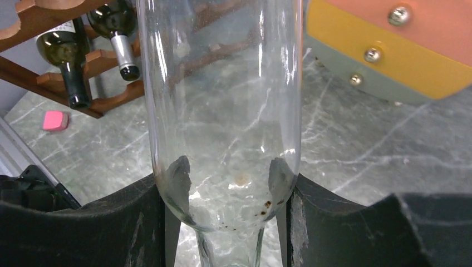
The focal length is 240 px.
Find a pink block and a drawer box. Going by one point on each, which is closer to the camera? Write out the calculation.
Pink block: pixel (55, 119), depth ≈ 53.4 cm
Drawer box: pixel (401, 55), depth ≈ 31.1 cm
Comparison: 31.1 < 53.4
Closer: drawer box
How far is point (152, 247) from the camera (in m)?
0.087
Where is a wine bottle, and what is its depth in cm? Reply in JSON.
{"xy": [222, 100], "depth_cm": 7.2}
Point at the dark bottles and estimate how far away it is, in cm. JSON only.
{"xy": [69, 67], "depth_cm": 38.8}
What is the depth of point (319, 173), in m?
0.431
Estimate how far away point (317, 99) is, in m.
0.466
